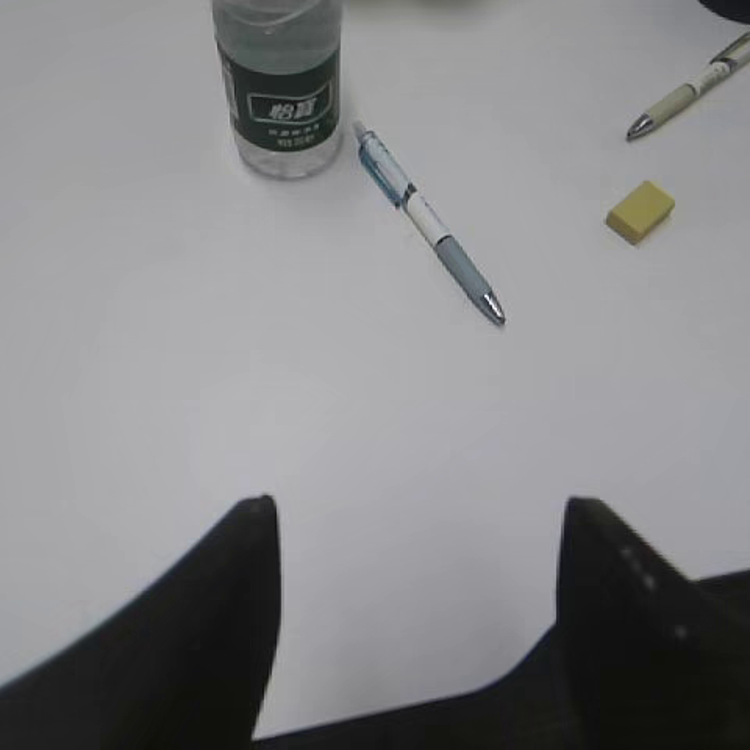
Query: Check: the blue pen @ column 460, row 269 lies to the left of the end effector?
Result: No
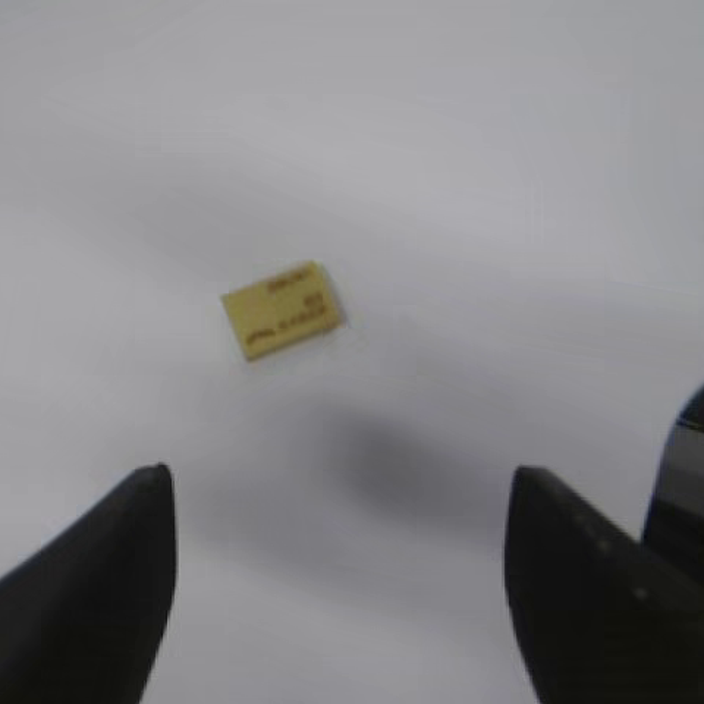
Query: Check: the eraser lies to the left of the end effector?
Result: Yes
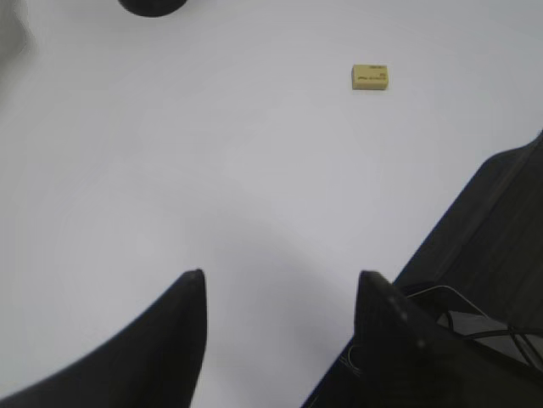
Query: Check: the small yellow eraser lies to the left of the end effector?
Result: No
